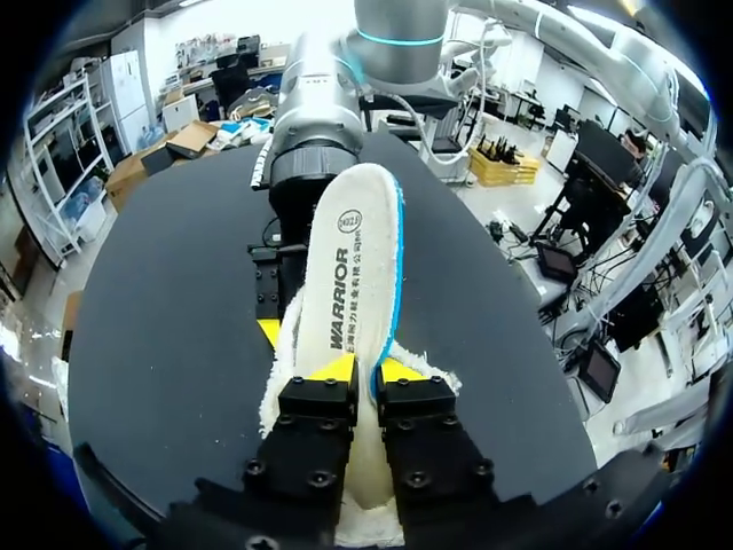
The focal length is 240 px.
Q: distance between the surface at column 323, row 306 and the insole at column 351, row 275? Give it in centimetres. 2.3 cm.
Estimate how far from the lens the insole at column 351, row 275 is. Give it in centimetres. 12.2 cm.
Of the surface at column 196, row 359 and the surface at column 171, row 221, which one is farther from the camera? The surface at column 171, row 221.
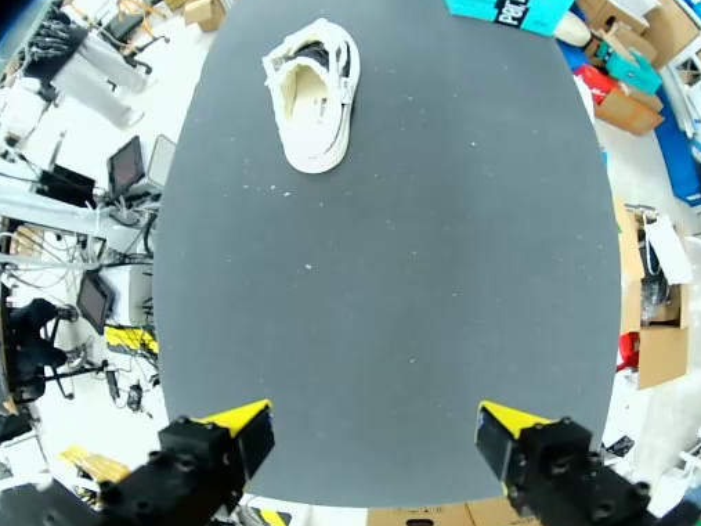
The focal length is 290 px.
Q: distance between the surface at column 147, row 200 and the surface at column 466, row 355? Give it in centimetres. 134.5 cm.
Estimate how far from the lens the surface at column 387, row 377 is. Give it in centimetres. 31.3 cm.
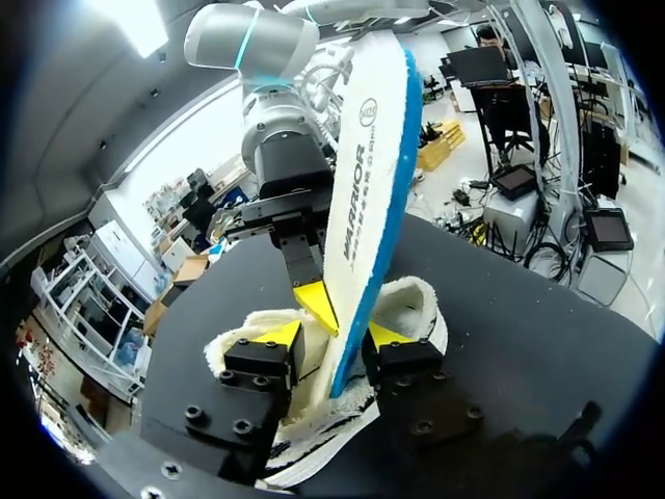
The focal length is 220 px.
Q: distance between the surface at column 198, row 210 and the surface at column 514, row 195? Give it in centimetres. 363.5 cm.
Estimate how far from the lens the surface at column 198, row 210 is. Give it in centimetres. 289.7 cm.
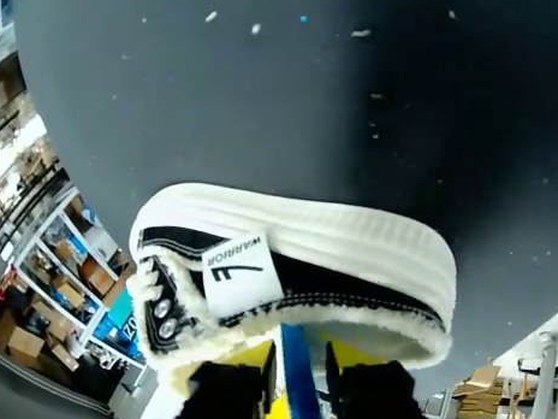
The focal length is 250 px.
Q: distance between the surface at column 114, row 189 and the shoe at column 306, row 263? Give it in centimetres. 27.3 cm.
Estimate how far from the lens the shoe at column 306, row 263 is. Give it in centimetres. 10.6 cm.
